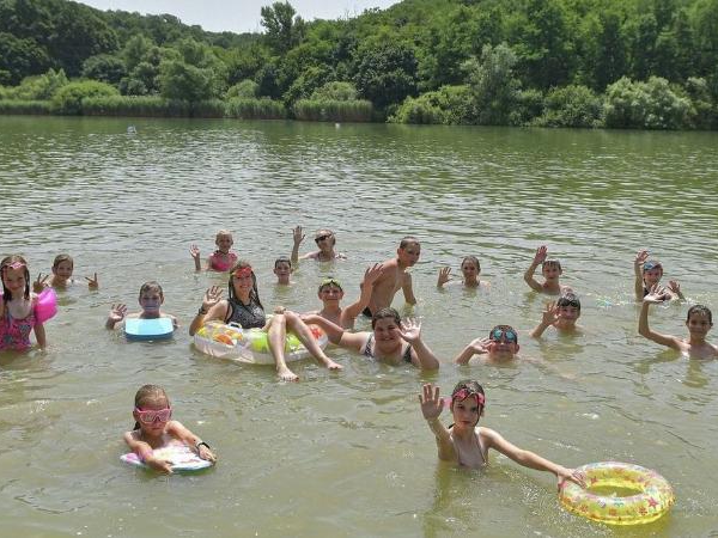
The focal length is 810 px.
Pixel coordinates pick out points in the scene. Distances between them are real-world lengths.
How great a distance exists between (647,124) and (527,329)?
59.5m

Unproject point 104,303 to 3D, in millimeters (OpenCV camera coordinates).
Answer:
(-3736, 501, 11943)

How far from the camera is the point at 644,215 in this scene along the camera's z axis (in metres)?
20.3

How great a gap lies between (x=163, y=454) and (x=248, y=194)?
1826cm

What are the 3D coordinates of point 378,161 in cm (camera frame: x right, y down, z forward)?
(86, -464, 3502)

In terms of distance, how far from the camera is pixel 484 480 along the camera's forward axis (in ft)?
21.2

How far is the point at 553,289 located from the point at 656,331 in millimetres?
2082

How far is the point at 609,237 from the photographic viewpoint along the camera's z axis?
17386 millimetres

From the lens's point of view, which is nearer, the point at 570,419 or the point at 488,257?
the point at 570,419

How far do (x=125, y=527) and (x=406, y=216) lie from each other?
1505 cm

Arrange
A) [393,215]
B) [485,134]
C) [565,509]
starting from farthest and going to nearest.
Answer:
[485,134] → [393,215] → [565,509]

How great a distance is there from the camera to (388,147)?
43.6m

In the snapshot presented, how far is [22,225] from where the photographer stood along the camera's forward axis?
18.0 meters

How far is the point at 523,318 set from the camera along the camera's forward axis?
11.5 meters

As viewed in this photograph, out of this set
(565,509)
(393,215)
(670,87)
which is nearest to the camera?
(565,509)

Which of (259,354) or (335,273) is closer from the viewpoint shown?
(259,354)

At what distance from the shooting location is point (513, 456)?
6.54 m

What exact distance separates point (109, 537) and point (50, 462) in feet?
4.74

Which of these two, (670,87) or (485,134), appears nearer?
(485,134)

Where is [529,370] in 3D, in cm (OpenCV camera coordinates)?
(195, 115, 919)

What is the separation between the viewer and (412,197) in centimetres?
2346

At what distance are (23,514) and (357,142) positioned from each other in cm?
4287

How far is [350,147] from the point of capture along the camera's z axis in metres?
43.7
